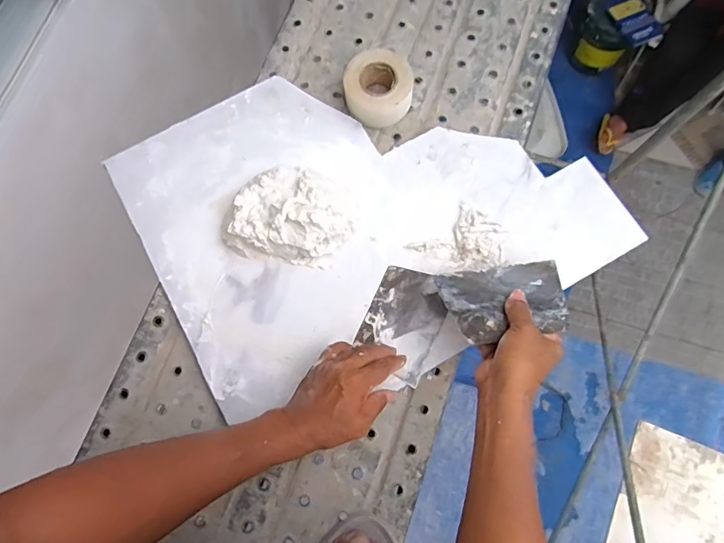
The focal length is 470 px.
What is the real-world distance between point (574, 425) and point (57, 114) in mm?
2704

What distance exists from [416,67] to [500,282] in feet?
1.327

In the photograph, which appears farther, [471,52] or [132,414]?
[471,52]

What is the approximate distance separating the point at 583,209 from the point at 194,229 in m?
0.567

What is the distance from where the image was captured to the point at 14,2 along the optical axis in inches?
38.82

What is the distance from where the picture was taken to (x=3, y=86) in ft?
3.217

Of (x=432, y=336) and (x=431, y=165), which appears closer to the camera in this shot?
(x=432, y=336)

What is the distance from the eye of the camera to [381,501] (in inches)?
23.40

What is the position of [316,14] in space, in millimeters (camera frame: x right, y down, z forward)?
(-78, -441, 803)

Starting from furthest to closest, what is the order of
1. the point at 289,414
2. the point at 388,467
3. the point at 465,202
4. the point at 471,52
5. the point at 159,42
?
the point at 159,42 > the point at 471,52 > the point at 465,202 > the point at 388,467 > the point at 289,414

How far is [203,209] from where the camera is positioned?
0.699m

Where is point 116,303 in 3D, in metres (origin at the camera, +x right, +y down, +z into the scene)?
(-0.729, 0.095, 1.388)

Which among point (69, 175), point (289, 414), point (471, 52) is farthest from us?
point (69, 175)

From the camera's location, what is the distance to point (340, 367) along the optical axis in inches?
20.57

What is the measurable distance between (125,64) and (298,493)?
122.1 cm

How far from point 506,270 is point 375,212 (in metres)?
0.200

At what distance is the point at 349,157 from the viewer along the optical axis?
0.709 metres

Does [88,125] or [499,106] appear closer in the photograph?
[499,106]

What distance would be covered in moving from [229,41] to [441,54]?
51.05 inches

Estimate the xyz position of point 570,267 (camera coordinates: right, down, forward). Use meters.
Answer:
(0.293, -0.006, 0.658)

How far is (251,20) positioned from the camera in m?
1.966

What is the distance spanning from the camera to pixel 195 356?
25.03 inches

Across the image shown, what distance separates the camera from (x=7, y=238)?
3.531 ft
